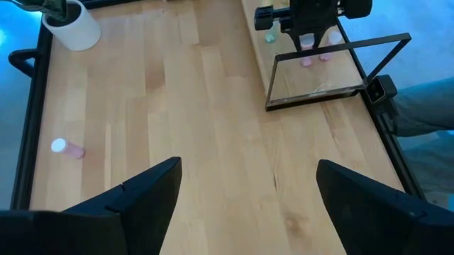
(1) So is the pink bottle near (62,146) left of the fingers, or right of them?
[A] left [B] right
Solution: [A] left
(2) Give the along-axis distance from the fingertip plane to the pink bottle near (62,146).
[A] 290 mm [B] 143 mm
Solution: [A] 290 mm
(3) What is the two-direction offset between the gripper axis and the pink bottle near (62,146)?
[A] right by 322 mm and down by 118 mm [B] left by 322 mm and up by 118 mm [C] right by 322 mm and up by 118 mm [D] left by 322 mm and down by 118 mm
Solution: [D] left by 322 mm and down by 118 mm
